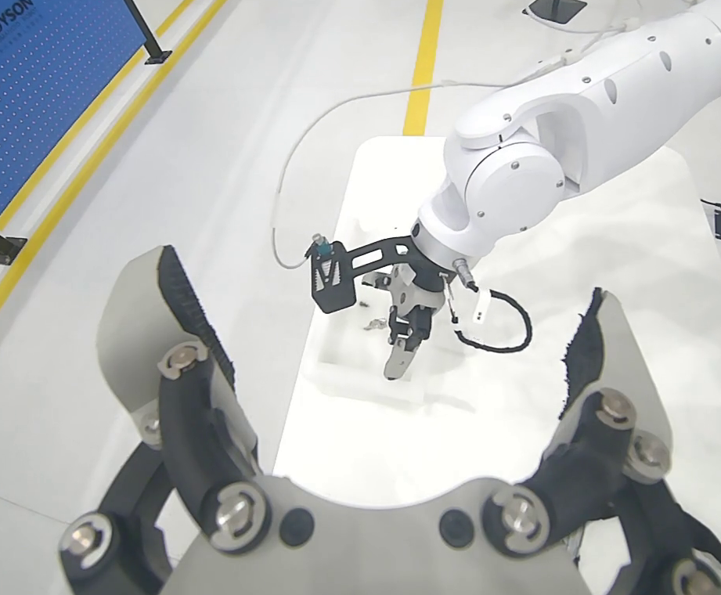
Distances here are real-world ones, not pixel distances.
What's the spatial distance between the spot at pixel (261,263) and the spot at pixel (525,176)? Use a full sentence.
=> The vector from the spot at pixel (261,263) to the spot at pixel (525,176) has a length of 127 centimetres.
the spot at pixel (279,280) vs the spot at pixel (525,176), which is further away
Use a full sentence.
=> Of the spot at pixel (279,280) and the spot at pixel (525,176), the one farther from the camera is the spot at pixel (279,280).
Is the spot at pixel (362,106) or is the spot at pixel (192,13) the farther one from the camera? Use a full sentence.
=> In terms of distance to the camera, between the spot at pixel (362,106) and the spot at pixel (192,13) the larger belongs to the spot at pixel (192,13).
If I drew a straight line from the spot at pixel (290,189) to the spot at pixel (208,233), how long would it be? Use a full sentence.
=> The Euclidean distance from the spot at pixel (290,189) to the spot at pixel (208,233) measures 38 centimetres.
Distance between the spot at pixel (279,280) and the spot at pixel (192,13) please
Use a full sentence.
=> Taking depth into account, the spot at pixel (279,280) and the spot at pixel (192,13) are 259 centimetres apart.
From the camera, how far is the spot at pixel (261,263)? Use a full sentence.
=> The spot at pixel (261,263) appears at a camera distance of 143 centimetres.
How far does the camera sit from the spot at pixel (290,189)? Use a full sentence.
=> Seen from the camera, the spot at pixel (290,189) lies at a depth of 159 centimetres.
